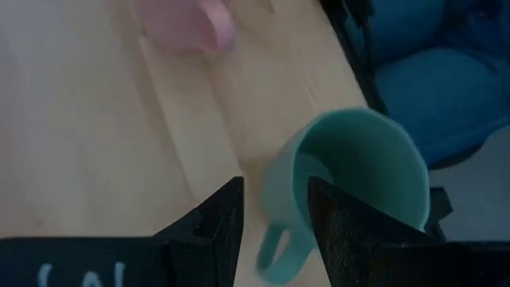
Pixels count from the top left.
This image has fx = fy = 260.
[request] How much should the hand move in the plane at right angles to the fingers to point right at the handle @ (217,26)?
[reply] Left by 0.037 m, up by 0.072 m
[request] How far left or right, up or down, and forward or back must the fingertips move to reach the pink mug @ (201,17)?
[reply] Left by 0.049 m, up by 0.079 m, forward by 0.101 m
[request] Estimate the left/right move needed to align the gripper with the blue mug @ (353,150).
[reply] Right by 0.063 m
[request] Give the depth of the blue mug @ (353,150) relative to the camera.
[reply] About 0.197 m
[request] In the approach direction, what's the distance between the fingertips and the handle @ (217,26)?
[reply] About 0.093 m
